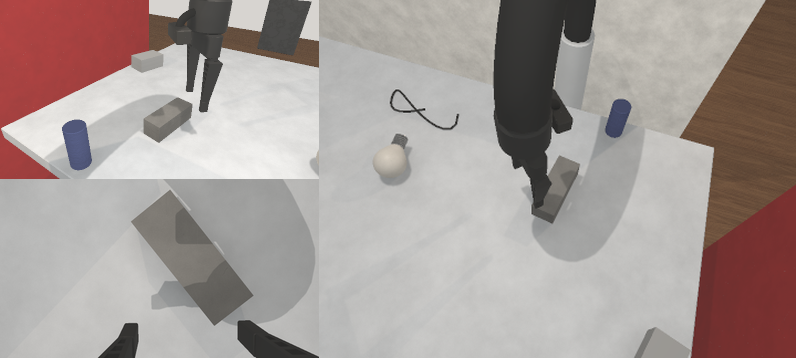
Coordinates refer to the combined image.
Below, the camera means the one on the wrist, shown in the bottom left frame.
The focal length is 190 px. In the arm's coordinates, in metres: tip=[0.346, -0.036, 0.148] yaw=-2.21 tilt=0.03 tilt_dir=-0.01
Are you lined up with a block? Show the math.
Block: pixel (192, 257)
Where the gripper would land: (179, 308)
Offset right in the image ~ 0.009 m
Offset up in the image ~ 0.055 m
Image right, in the arm's axes = (cos(yaw), sin(yaw)) = (cos(-2.21), sin(-2.21)) = (-0.597, -0.803)
Image up, in the arm's axes = (-sin(yaw), cos(yaw)) = (0.803, -0.597)
Move = offset right * image right + offset up * image up = 0.009 * (-0.597, -0.803) + 0.055 * (0.803, -0.597) = (0.039, -0.040) m
Goal = tip + move = (0.346, -0.036) + (0.039, -0.040) = (0.385, -0.076) m
Length of the move = sqrt(0.039**2 + (-0.040)**2) = 0.056 m
Lined up (within 0.02 m)? 0.056 >= 0.02, so no
